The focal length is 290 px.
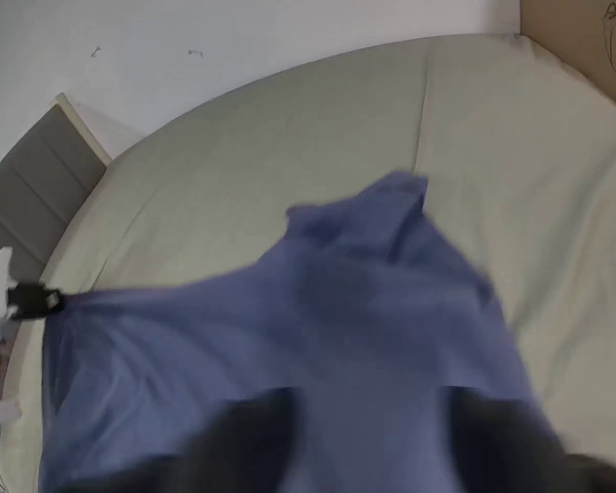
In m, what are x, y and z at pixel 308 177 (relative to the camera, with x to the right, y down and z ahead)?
(-0.001, -0.083, 0.352)

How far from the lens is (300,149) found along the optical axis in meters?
0.403

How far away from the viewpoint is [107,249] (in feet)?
1.608

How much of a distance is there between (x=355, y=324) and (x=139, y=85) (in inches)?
41.76

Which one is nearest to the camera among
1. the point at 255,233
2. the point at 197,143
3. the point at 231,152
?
the point at 255,233

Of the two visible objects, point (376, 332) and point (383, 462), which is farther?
point (376, 332)

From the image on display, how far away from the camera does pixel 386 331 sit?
19.7cm

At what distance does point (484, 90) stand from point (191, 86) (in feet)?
2.771

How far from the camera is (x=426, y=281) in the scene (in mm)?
201

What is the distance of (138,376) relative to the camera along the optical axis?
0.256 metres

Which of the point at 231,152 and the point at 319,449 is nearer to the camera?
the point at 319,449

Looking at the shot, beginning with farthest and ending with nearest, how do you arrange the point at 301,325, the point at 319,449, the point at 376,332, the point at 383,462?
the point at 301,325, the point at 376,332, the point at 319,449, the point at 383,462

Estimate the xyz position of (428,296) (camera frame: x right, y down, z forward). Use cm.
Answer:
(8.4, 3.5, 19.3)

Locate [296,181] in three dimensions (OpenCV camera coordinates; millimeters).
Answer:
(-16, -78, 355)

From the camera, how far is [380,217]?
0.251m

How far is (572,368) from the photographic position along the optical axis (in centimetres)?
12.5

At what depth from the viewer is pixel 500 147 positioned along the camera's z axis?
0.268 metres

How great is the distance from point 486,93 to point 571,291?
1.114 feet

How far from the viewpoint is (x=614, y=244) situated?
15.3cm

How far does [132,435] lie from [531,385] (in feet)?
1.133

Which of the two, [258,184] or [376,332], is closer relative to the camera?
[376,332]

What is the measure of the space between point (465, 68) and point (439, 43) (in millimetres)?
216

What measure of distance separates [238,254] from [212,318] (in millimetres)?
79
